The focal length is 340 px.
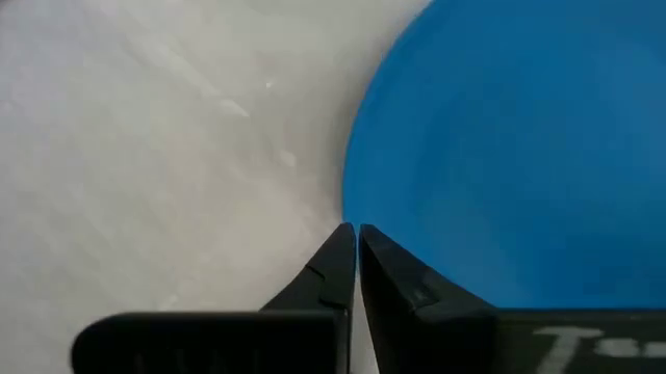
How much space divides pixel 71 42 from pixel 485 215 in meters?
0.254

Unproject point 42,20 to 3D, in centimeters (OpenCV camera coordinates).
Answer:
(-15.2, -8.7, 17.8)

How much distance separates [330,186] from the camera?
0.208 m

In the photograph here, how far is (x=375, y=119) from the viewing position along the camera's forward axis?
0.616 ft

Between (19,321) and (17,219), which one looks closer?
(17,219)

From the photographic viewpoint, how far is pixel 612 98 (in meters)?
0.187

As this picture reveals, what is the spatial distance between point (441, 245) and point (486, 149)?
0.064 m

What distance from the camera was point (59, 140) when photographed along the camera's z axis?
0.196m

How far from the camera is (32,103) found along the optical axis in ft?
0.624

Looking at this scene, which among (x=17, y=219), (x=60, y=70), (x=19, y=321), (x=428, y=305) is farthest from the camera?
(x=19, y=321)

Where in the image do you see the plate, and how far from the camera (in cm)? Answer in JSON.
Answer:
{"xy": [521, 145], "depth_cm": 19.5}

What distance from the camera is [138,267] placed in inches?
8.70

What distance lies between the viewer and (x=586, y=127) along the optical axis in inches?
7.56

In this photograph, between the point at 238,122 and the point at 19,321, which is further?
the point at 19,321

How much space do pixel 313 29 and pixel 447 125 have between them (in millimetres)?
91

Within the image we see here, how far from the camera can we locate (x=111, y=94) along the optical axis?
191mm

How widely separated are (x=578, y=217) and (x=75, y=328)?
1.116 ft

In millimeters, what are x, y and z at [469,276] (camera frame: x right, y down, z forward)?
(89, 59, 216)
